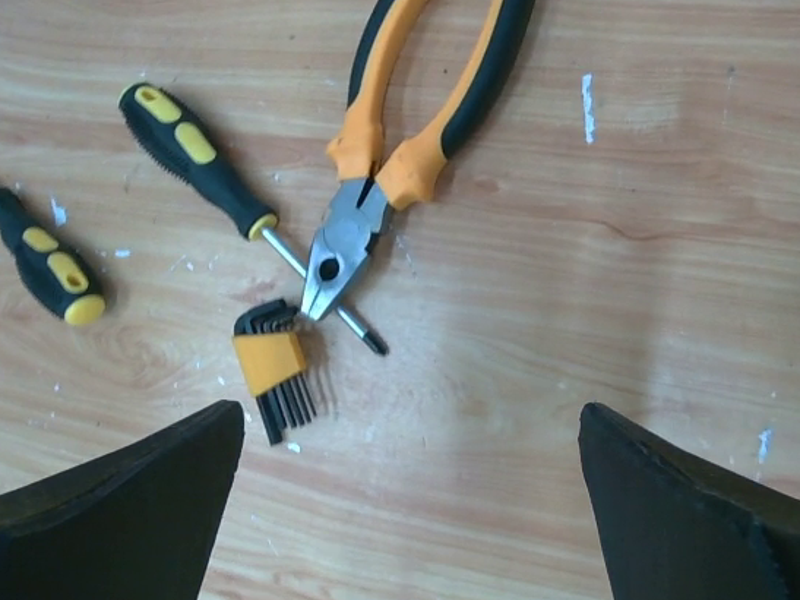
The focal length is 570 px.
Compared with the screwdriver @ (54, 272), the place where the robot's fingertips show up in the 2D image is lower.
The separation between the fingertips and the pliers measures 0.108 m.
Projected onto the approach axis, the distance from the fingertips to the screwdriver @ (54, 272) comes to 0.105 m.
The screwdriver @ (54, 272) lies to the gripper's left.
